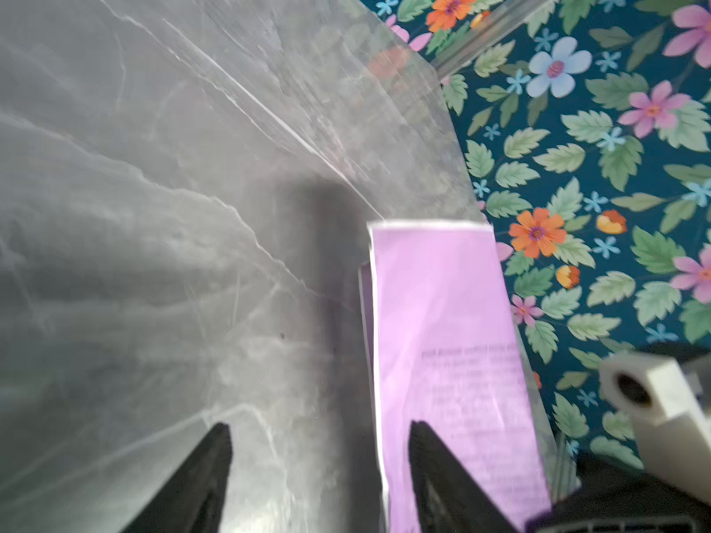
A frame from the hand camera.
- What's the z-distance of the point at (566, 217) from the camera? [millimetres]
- 576 mm.
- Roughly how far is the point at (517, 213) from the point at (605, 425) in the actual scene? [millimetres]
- 392 mm.
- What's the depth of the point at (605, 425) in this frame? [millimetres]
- 583 mm.
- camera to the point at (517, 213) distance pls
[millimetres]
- 620 mm.
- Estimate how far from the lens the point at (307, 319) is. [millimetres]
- 199 mm.
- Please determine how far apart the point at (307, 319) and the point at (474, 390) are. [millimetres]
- 110 mm.
